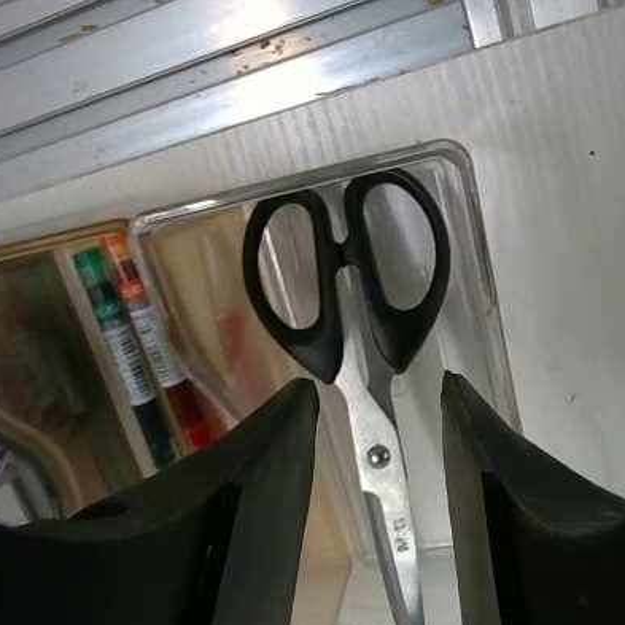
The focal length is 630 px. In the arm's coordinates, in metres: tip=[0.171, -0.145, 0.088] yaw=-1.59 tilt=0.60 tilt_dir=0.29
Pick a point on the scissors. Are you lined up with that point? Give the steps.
Scissors: at (328, 347)
Where the gripper would land if lowered straight down: (409, 335)
Gap right in the image ≈ -0.024 m
Gap up in the image ≈ -0.002 m
Image right, in the arm's axes = (cos(yaw), sin(yaw)) = (cos(-1.59), sin(-1.59)) = (-0.019, -1.000)
Image up, in the arm's axes = (-sin(yaw), cos(yaw)) = (1.000, -0.019)
Move = gap right × image right + gap up × image up = -0.024 × (-0.019, -1.000) + (-0.002) × (1.000, -0.019) = (-0.002, 0.024) m
New position = tip + move = (0.171, -0.145) + (-0.002, 0.024) = (0.169, -0.121) m
Length of the move = √((-0.002)² + 0.024²) = 0.024 m
Lined up (within 0.02 m)? 0.024 ≥ 0.02, so no
